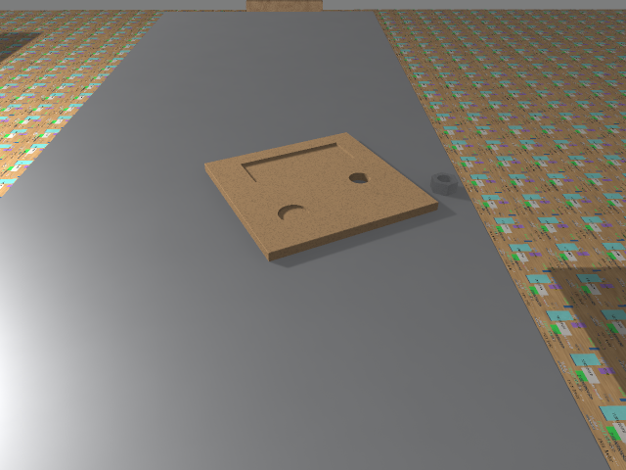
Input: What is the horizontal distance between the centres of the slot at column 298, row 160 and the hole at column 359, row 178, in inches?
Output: 3
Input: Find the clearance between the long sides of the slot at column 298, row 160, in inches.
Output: 2
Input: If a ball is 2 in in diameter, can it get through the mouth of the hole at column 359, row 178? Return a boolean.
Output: False
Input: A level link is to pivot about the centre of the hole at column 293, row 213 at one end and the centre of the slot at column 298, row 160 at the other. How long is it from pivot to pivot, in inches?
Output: 4
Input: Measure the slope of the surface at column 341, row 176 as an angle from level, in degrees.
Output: 0
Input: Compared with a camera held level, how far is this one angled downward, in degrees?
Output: 36
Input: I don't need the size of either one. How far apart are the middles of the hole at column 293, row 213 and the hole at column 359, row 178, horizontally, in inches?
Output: 4
